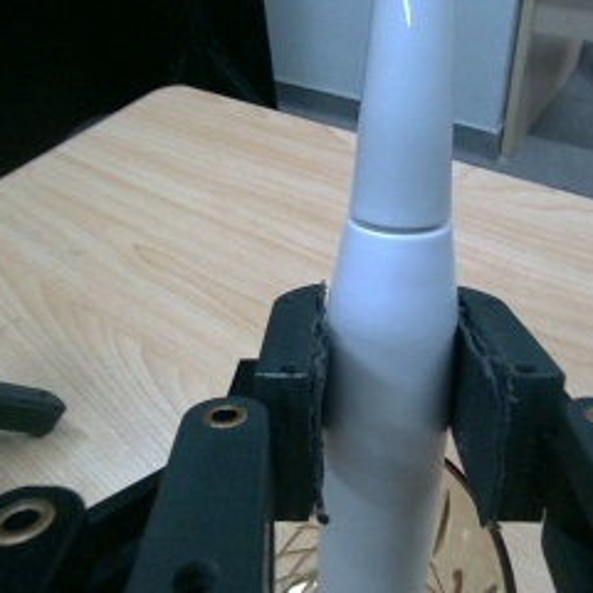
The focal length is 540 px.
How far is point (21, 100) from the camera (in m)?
1.26
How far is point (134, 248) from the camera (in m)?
0.34
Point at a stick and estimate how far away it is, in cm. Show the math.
Position in the image: (396, 248)
Opposite edges: (327, 294), (455, 298)
Apparent size = sqrt((455 - 327)**2 + (298 - 294)**2) = 128 px
Actual size ~ 2.0 cm
Distance = focal length * actual size / apparent size = 540 * 2.0 / 128 = 8.4 cm
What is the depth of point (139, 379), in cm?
27.3
